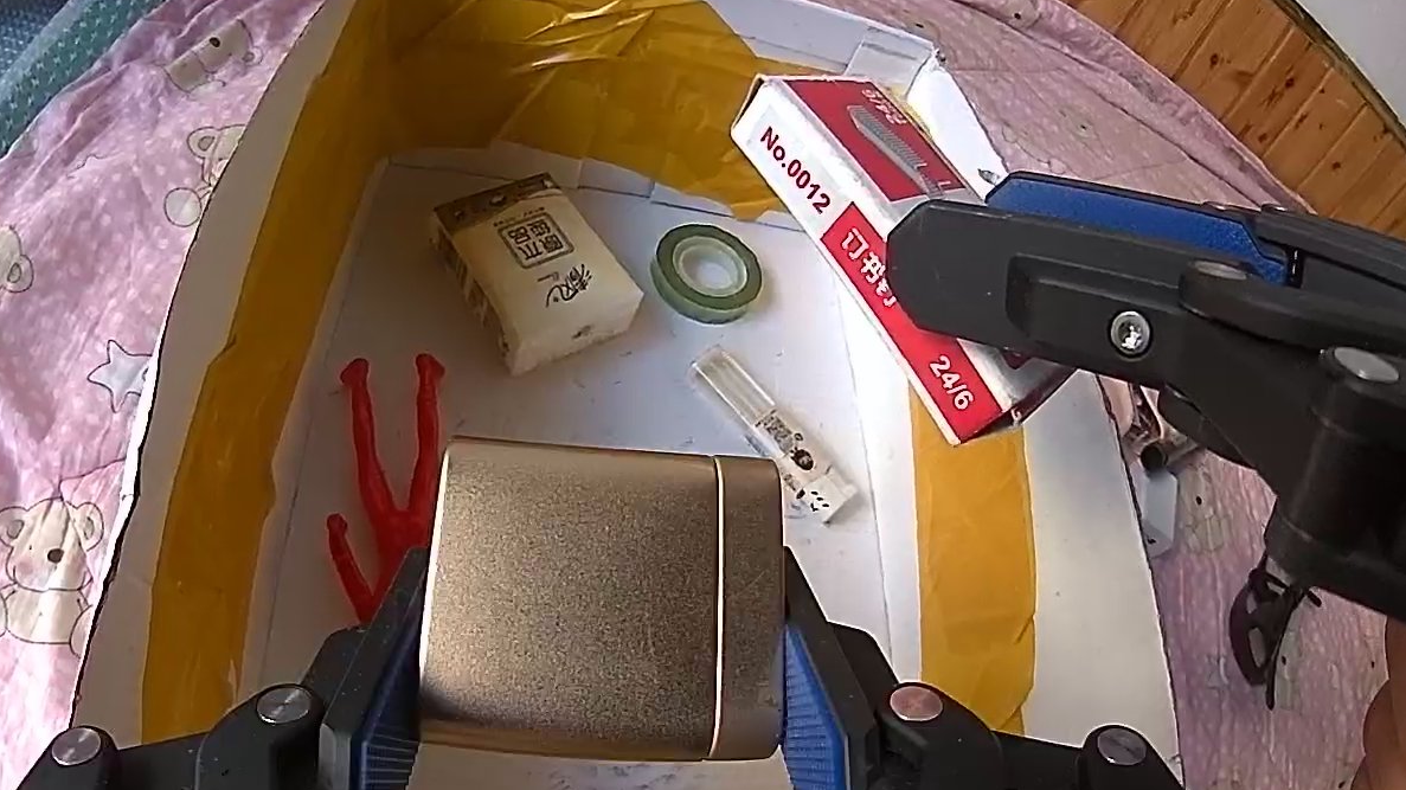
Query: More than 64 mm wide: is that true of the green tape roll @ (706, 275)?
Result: no
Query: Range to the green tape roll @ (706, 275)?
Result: approximately 31.3 cm
